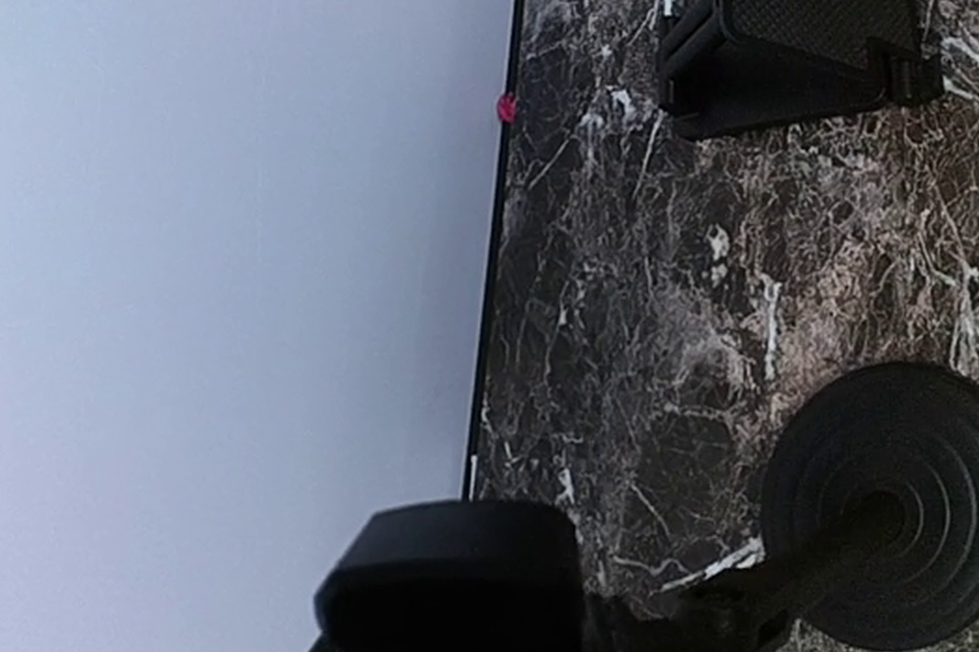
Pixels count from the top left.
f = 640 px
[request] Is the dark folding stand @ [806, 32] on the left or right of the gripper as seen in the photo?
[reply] right
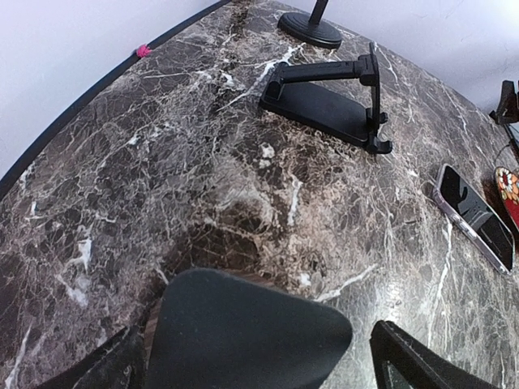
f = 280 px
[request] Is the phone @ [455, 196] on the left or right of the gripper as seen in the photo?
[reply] right
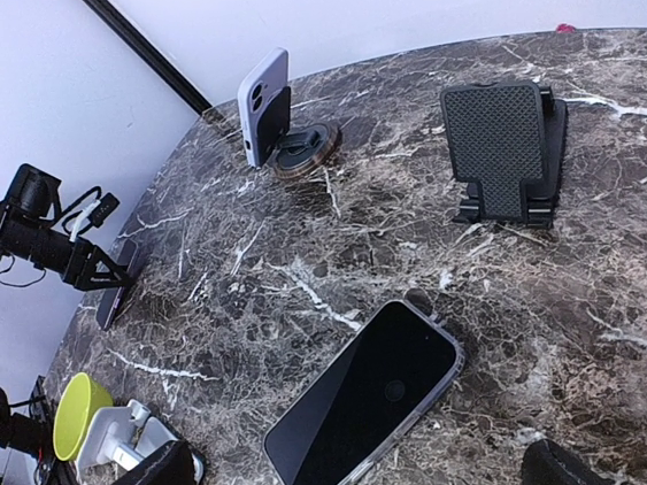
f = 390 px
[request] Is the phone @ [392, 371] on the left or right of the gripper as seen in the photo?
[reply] right
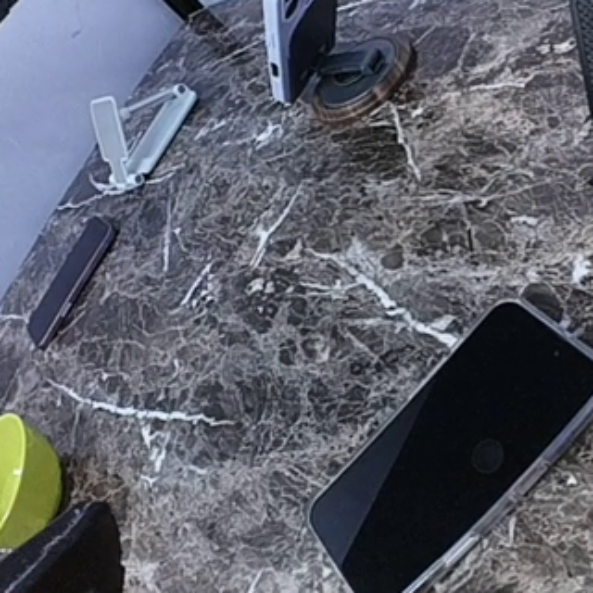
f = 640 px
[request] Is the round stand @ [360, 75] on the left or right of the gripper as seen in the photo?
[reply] left
